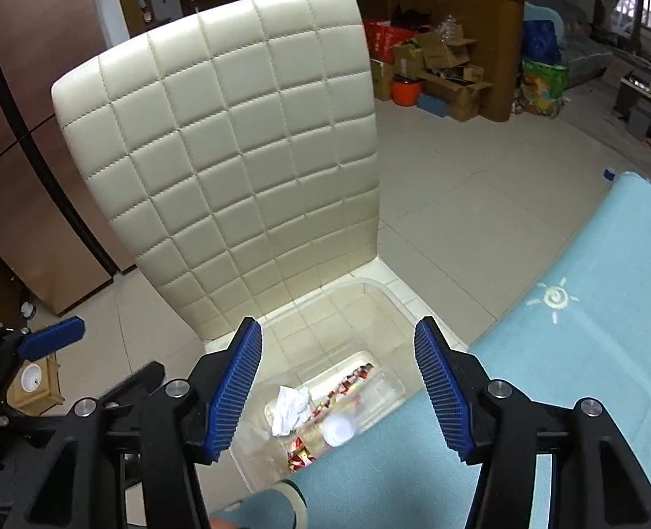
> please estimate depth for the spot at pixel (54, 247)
40.5 in.
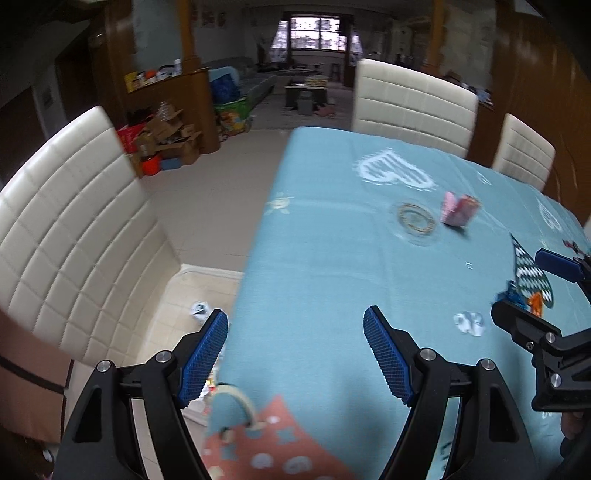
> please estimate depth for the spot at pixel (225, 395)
6.5 in.
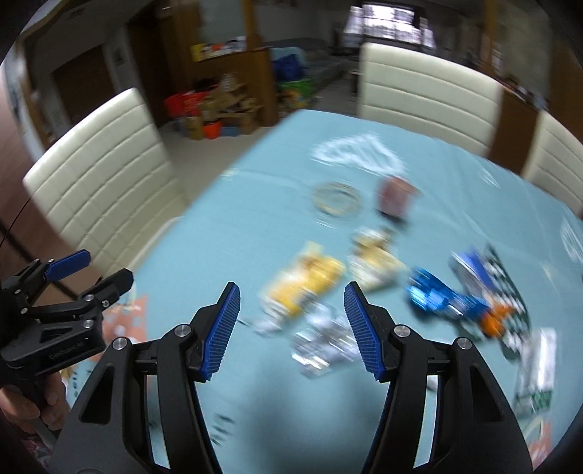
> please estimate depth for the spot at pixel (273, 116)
83.8 in.
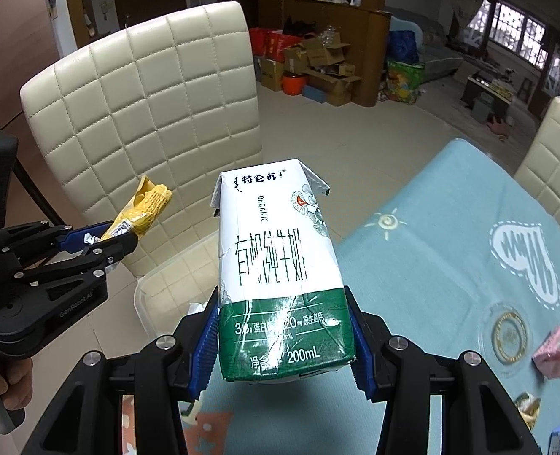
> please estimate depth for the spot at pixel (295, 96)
80.8 in.
